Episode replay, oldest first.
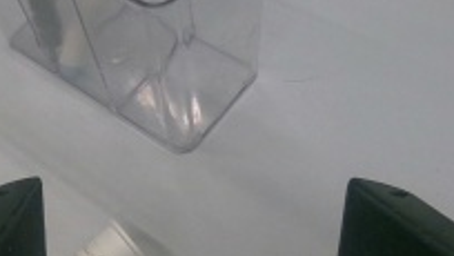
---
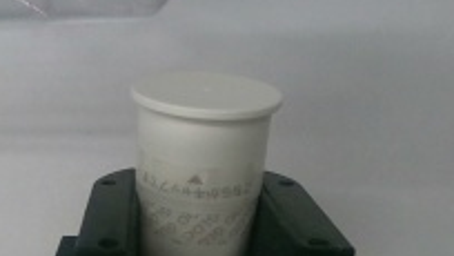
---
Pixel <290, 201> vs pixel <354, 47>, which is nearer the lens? pixel <290, 201>
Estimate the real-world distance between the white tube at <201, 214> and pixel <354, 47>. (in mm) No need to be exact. around 97 mm
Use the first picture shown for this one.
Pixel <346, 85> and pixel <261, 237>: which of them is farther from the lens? pixel <346, 85>
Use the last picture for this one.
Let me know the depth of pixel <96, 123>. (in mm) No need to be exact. around 162 mm
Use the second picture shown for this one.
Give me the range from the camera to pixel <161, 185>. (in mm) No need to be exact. around 75 mm
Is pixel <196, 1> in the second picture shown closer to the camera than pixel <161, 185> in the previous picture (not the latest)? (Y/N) Y
